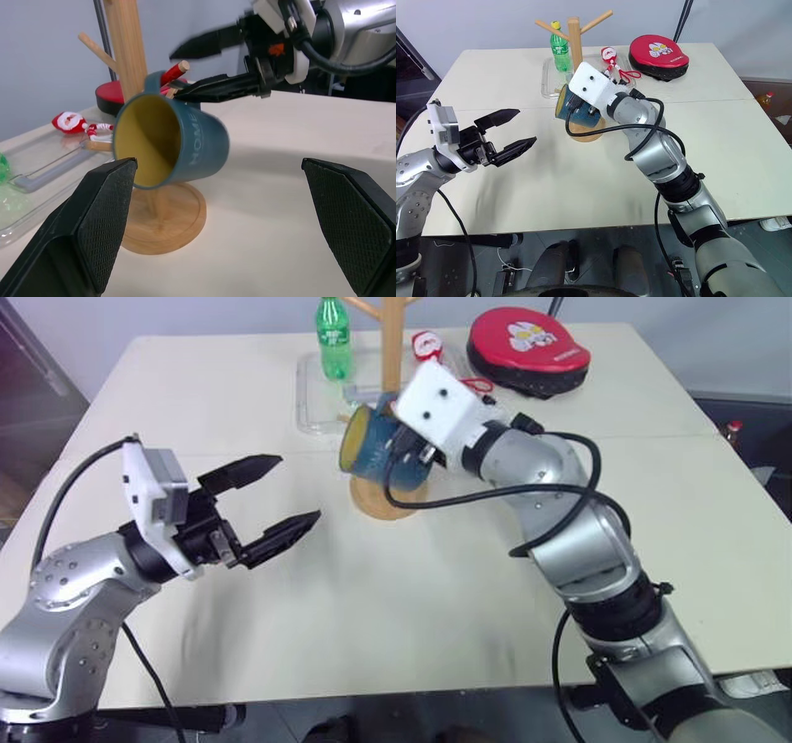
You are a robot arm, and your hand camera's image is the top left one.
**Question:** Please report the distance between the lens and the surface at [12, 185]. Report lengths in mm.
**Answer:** 407 millimeters

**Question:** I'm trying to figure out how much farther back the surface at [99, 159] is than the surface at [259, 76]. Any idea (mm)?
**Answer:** 243 millimeters

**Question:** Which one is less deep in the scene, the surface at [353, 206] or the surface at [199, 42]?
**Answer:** the surface at [353, 206]

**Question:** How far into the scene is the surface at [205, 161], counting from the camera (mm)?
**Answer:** 222 millimeters

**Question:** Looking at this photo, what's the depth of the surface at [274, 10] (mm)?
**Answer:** 178 millimeters

